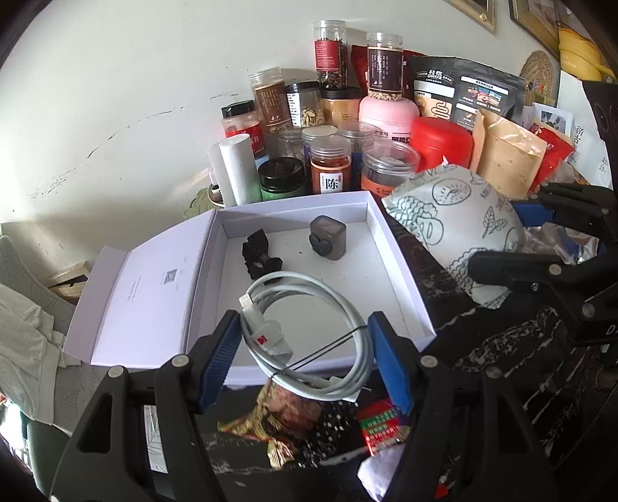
Splitting the image down the middle, would the left piece hold less or more of the red canister than the right piece?
A. more
B. less
B.
If this photo were rotated 90 degrees counterclockwise, would the red canister be below or above the black clip?
A. above
B. below
A.
Would a hand coming straight in from the left edge of the frame pass the black clip's horizontal position before reaching the pink bottle seen at 388,112's?
A. yes
B. no
A.
